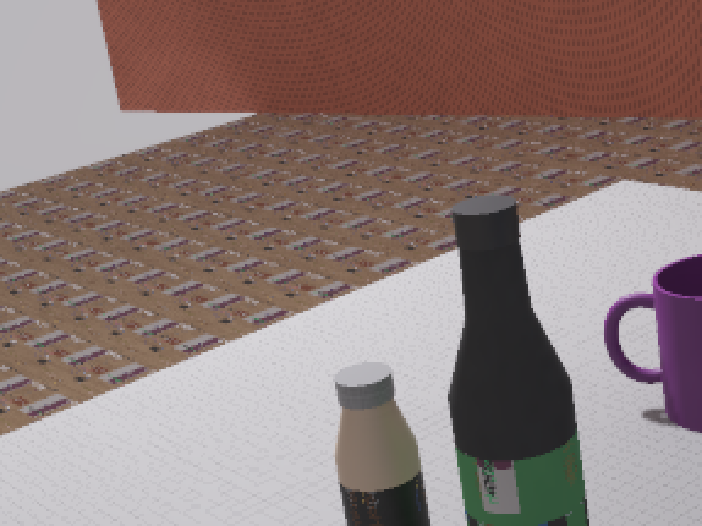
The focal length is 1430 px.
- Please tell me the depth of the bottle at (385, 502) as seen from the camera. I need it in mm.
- 733 mm.
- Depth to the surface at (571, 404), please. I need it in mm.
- Approximately 674 mm.
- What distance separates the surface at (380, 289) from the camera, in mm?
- The camera is 1270 mm from the surface at (380, 289).
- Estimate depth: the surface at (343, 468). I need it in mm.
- Estimated at 736 mm.
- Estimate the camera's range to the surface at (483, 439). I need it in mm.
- 665 mm from the camera.
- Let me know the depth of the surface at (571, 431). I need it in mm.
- 674 mm or so.
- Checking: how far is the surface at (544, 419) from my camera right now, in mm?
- I'd estimate 660 mm.
